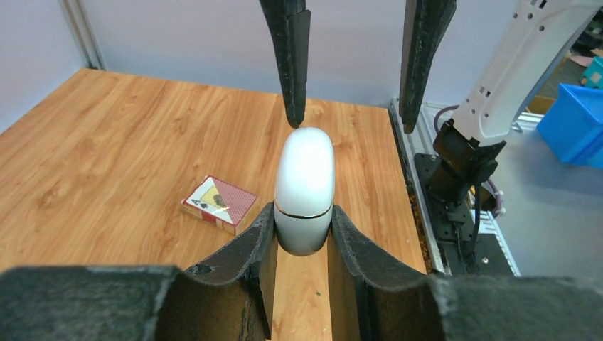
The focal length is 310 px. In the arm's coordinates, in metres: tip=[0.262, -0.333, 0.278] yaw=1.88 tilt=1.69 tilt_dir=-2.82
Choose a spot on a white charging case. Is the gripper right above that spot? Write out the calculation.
White charging case: pixel (304, 190)
Going straight down, the gripper lands at: (304, 209)
Offset right in the picture ≈ -0.003 m
Offset up in the picture ≈ -0.024 m (as if seen from straight overhead; perspective puts the point's pixel above the landing spot)
Picture right, in the arm's axes = (cos(yaw), sin(yaw)) = (cos(1.88), sin(1.88)) = (-0.304, 0.953)
Picture up, in the arm's axes = (-sin(yaw), cos(yaw)) = (-0.953, -0.304)
Move = offset right × picture right + offset up × picture up = -0.003 × (-0.304, 0.953) + (-0.024) × (-0.953, -0.304) = (0.024, 0.004) m
New position = tip + move = (0.262, -0.333) + (0.024, 0.004) = (0.286, -0.329) m
Length of the move = √(0.024² + 0.004²) = 0.024 m
Lined up (within 0.02 m)? 0.024 ≥ 0.02, so no
